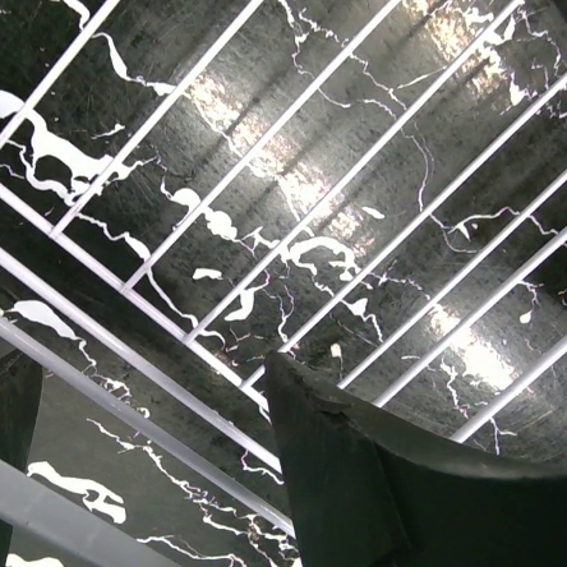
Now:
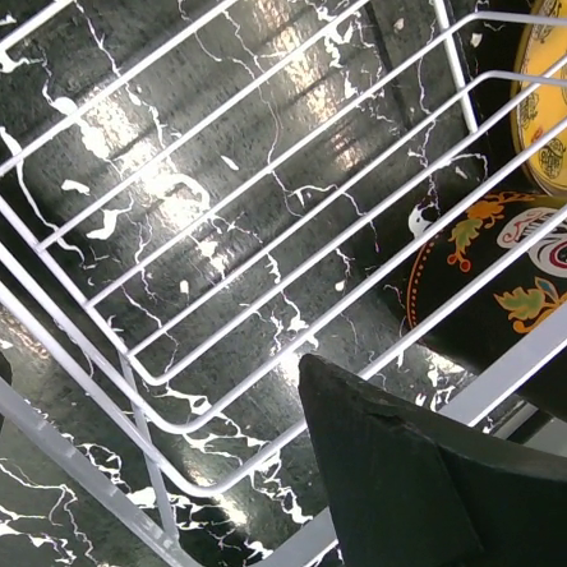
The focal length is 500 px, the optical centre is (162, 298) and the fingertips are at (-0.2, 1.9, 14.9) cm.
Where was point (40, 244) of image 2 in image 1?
[188, 336]
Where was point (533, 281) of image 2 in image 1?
out of view
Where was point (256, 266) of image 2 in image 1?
[423, 319]
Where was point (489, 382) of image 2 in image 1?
out of view
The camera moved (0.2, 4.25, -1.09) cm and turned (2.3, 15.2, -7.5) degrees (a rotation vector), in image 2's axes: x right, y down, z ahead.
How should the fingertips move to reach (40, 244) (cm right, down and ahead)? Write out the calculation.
Match in image 1: (188, 336)
Lens distortion: small
With the camera's turn undone = (188, 336) rotated by (-2.3, -15.2, 7.5) degrees = (47, 352)
Shift in y = 352 - 244 = 108 px
Pixels from centre = 352 - 298 = 54 px
Depth = (focal length * move down - pixels from centre * move ahead) / shift = (500 * 4.25 - 54 * (-1.09)) / 108 = (2125 - (-58.86)) / 108 = 2183.86 / 108 = 20.2 cm
Right of the camera = (x - centre x) * depth / focal length = (40 - 162) * 20.2 / 500 = -4.9 cm
Down from the camera = (y - centre y) * depth / focal length = (244 - 298) * 20.2 / 500 = -2.2 cm
Offset = (right, down, depth) - fingertips = (-4.9, -2.2, 20.2) - (-0.2, 1.9, 14.9) = (-4.7, -4.1, 5.3) cm
If I closed now, would that point be between the fingertips? no
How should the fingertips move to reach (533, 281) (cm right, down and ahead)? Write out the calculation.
Match in image 1: out of view, so can't triangulate
Depth by eye ≈ 21.7 cm
Right of the camera ≈ 16.3 cm
Down from the camera ≈ -0.7 cm
Offset = (right, down, depth) - fingertips = (16.3, -0.7, 21.7) - (-0.2, 1.9, 14.9) = (16.5, -2.6, 6.8) cm
If I closed now, would that point be between the fingertips? no
